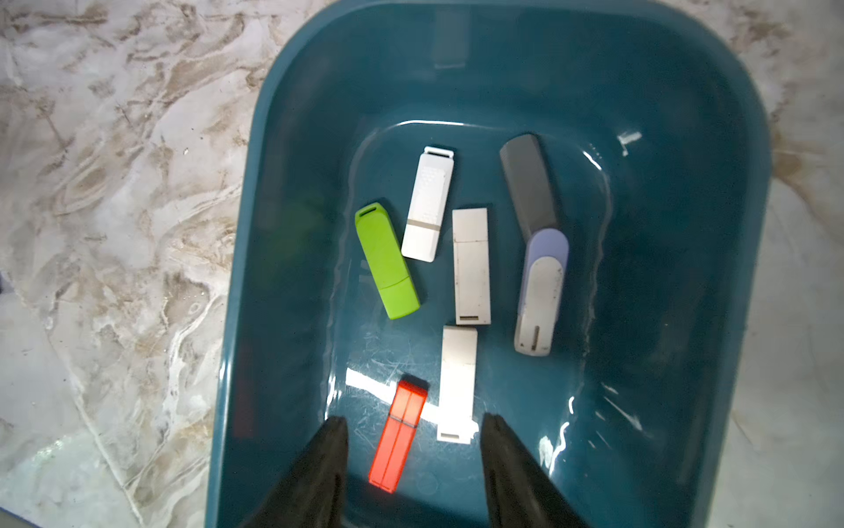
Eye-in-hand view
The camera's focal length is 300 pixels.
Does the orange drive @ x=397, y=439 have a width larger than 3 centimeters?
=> no
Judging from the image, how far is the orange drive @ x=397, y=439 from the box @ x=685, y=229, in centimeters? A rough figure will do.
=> Best guess: 16 centimeters.
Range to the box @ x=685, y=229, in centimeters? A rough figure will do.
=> Depth: 10 centimeters.
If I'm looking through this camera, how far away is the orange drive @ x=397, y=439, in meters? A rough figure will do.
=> 0.16 meters or so.
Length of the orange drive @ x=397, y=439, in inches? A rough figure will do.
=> Maybe 2 inches.
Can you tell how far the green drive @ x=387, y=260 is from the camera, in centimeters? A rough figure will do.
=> Around 16 centimeters.
